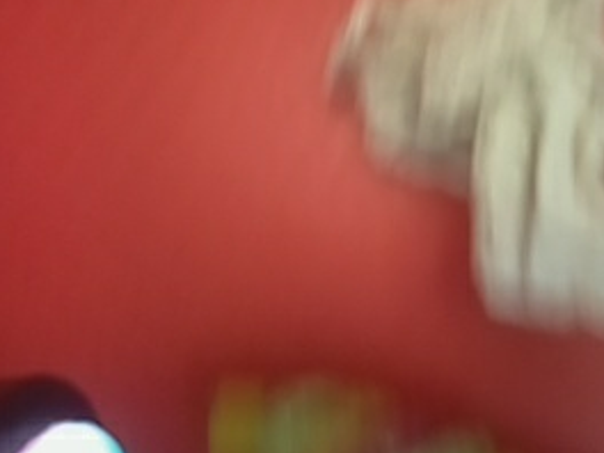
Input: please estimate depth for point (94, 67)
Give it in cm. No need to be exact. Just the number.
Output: 17
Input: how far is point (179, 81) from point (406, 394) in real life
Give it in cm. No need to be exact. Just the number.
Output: 8
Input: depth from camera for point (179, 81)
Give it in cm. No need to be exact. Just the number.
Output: 17
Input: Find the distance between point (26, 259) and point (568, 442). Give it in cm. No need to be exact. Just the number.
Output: 12
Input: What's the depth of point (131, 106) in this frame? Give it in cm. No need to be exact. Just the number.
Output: 17
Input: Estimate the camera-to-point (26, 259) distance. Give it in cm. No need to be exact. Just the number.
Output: 17
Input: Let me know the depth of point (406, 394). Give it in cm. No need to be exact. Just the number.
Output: 17
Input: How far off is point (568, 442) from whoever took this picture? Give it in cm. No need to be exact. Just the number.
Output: 16
